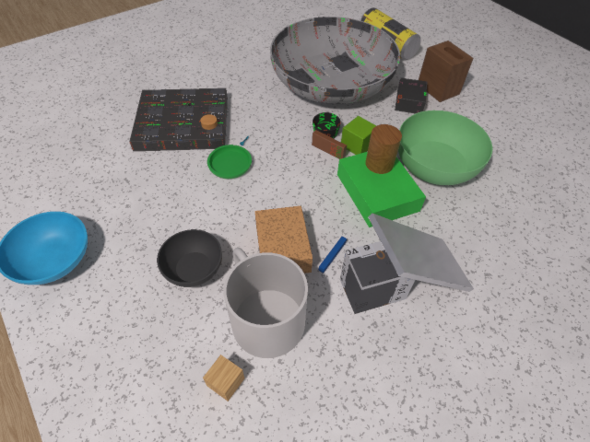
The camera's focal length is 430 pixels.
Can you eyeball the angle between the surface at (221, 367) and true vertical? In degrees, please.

90

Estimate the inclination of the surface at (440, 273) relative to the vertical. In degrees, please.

50

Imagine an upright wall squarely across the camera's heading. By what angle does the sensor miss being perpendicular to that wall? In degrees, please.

37

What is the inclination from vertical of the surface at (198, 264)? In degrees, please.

90

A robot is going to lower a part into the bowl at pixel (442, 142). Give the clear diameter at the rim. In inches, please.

5

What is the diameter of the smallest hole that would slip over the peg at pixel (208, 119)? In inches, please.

1

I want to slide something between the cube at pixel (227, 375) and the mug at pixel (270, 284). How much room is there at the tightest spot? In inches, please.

1

